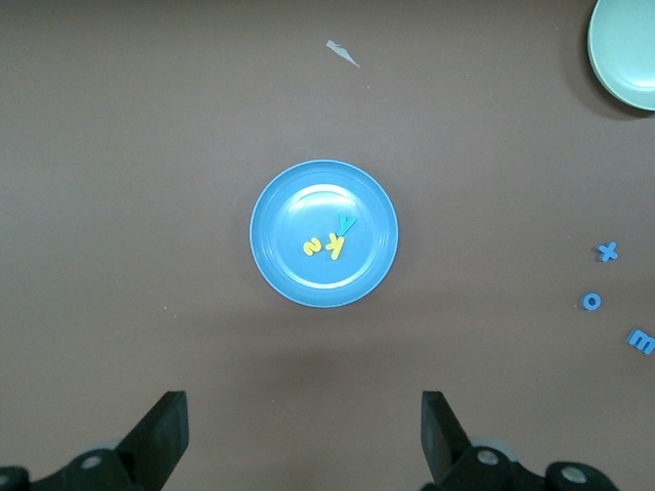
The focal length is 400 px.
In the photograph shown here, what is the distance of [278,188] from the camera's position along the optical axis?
1.748 ft

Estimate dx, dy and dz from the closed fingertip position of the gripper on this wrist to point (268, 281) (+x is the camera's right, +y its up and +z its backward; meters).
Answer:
(-0.073, 0.020, -0.367)

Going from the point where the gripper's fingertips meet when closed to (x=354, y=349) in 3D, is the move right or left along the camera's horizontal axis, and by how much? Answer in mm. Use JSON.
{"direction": "right", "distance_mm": 45}

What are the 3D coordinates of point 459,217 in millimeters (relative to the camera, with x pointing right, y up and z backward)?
(180, 46, -554)

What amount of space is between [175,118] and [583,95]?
1.845ft

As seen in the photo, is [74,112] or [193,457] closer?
[74,112]

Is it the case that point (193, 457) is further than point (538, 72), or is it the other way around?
point (193, 457)

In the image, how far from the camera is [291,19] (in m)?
0.531

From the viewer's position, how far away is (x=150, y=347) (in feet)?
1.851

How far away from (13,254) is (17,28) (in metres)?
0.305

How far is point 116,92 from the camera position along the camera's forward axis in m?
0.536

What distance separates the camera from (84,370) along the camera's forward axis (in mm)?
566

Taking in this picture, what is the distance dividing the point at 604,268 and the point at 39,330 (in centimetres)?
81.2

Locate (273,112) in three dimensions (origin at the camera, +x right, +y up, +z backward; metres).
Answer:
(-0.078, 0.189, -0.541)

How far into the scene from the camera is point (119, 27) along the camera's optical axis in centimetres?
52.9

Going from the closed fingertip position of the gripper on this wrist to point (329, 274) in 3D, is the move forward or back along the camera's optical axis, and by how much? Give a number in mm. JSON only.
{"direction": "forward", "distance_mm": 386}

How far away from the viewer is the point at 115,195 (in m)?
0.547

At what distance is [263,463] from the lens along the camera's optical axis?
57.9cm

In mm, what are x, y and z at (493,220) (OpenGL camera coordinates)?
(229, 41, -555)

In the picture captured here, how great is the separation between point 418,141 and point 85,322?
53.4 centimetres

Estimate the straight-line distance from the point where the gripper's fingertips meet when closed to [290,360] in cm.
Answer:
41.7

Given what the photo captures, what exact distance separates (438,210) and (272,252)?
0.237 meters

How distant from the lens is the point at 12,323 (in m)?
0.559

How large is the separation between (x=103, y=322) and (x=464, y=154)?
22.04 inches

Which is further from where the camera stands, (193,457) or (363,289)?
(193,457)
